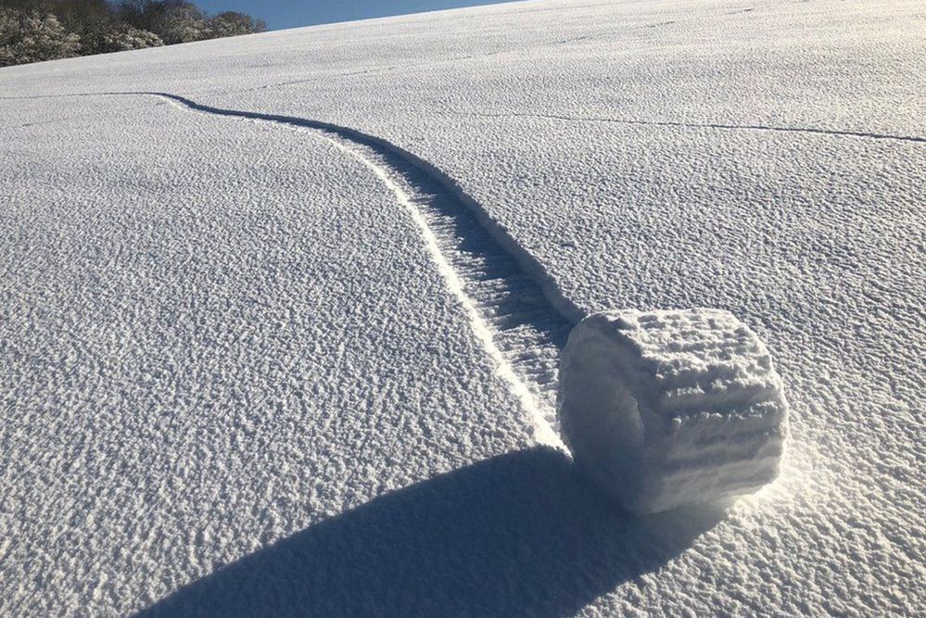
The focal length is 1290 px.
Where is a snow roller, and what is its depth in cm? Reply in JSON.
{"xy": [671, 407], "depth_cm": 241.2}
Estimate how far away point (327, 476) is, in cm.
269.5
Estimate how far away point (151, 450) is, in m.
2.82
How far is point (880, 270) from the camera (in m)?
3.32
